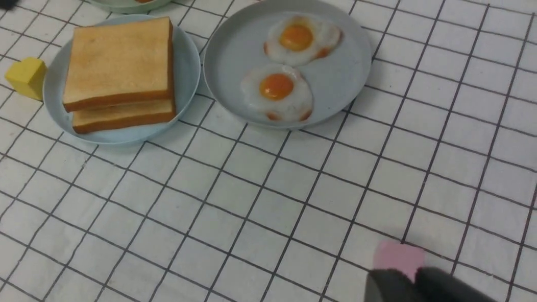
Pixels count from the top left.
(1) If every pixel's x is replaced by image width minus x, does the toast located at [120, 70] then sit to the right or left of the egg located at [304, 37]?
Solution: Right
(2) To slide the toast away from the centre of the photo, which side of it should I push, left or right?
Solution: Right
